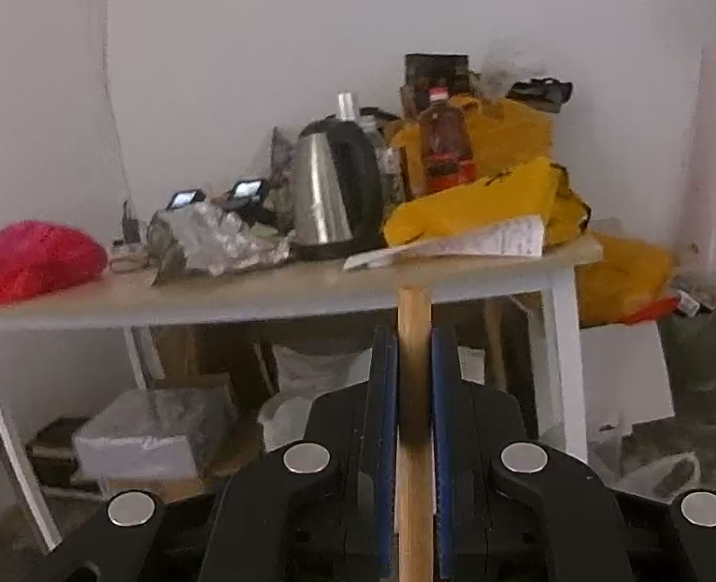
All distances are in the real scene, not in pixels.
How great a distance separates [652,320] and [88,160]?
2078mm

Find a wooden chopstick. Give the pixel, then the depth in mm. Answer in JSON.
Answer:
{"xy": [414, 574], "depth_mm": 113}

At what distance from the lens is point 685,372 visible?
4.909 ft

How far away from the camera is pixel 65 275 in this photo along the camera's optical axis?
39.67 inches

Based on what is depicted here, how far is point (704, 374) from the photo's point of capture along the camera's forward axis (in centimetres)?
151.0

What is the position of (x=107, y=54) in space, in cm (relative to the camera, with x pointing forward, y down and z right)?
(216.2, -96.4, -110.9)

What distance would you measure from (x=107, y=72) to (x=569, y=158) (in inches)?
74.83

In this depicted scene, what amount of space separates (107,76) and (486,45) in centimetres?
158.6

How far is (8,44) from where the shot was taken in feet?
5.368

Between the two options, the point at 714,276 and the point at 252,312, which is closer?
the point at 252,312

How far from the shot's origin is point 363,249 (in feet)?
2.877

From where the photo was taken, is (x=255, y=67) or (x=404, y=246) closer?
(x=404, y=246)

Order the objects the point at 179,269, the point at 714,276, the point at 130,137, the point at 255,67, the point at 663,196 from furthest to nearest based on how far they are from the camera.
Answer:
the point at 130,137
the point at 255,67
the point at 663,196
the point at 714,276
the point at 179,269

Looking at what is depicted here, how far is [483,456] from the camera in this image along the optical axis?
0.278 ft

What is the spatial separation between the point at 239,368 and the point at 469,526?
176.1 cm

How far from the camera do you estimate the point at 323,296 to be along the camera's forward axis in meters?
0.731

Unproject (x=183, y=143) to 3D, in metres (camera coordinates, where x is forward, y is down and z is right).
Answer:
(2.130, -0.554, -0.691)

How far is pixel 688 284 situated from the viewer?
1543 millimetres
